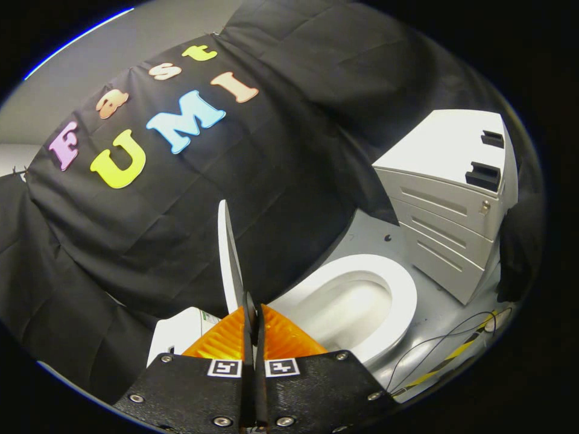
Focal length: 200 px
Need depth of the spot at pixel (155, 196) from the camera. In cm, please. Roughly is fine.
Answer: 83 centimetres
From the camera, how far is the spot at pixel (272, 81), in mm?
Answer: 966 millimetres
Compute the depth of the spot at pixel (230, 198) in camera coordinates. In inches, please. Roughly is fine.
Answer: 40 inches
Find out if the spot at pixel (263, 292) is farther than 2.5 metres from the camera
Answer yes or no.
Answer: no
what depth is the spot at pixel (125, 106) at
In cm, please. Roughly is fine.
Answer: 66 centimetres
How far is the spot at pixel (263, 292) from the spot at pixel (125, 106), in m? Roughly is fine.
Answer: 1.60 metres
